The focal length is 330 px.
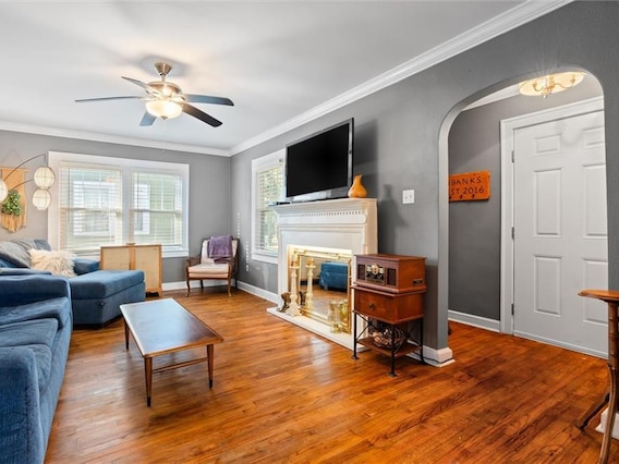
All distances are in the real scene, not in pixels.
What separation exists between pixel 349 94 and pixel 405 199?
136cm

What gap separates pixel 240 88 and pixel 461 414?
335 centimetres

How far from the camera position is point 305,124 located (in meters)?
4.26

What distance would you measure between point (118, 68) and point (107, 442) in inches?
114

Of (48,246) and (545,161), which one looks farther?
(48,246)

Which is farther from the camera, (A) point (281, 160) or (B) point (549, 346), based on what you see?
(A) point (281, 160)

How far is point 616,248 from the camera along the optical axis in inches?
72.7

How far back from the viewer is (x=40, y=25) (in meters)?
2.24

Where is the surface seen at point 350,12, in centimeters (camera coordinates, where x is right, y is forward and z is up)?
(27, 221, 147)

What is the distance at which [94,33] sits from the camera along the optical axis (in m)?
2.33

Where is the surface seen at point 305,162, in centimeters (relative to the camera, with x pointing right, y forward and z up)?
(-5, 382, 81)

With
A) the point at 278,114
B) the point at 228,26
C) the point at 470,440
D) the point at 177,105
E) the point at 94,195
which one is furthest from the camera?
the point at 94,195

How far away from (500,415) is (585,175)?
90.1 inches

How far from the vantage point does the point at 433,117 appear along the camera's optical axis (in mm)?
2747

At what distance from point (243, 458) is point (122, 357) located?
1.72 meters

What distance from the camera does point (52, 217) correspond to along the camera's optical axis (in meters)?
4.62

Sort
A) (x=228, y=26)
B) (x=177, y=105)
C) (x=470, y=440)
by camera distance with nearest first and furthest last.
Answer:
(x=470, y=440) → (x=228, y=26) → (x=177, y=105)

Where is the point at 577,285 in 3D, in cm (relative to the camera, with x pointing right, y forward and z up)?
(242, 309, -49)

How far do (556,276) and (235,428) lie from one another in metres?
3.16

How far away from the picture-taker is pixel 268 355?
284 cm

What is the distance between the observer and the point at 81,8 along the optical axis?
2066 millimetres

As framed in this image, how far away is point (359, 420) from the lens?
1.91m

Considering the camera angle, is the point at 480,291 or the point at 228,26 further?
the point at 480,291
